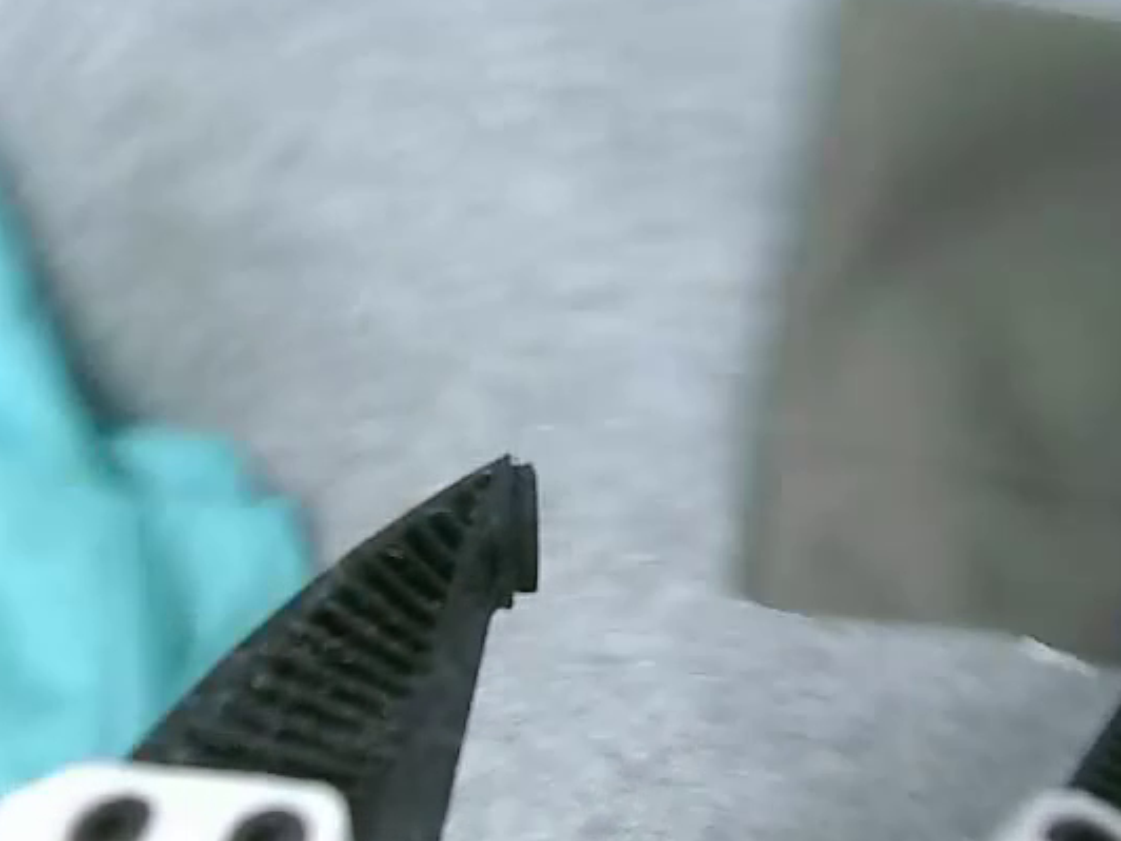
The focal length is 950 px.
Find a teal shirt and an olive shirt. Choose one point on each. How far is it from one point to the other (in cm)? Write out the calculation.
Teal shirt: pixel (57, 565), depth ≈ 24.9 cm
Olive shirt: pixel (1006, 319), depth ≈ 24.5 cm
Gap in the image plane ≈ 25.2 cm
Depth gap = 24.9 − 24.5 = 0.4 cm
Total distance = √(gap in the image plane² + depth gap²) = √(25.2² + 0.4²) = 25.2 cm
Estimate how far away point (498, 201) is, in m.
0.241
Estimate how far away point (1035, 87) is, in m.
0.233
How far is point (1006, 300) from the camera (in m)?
0.244
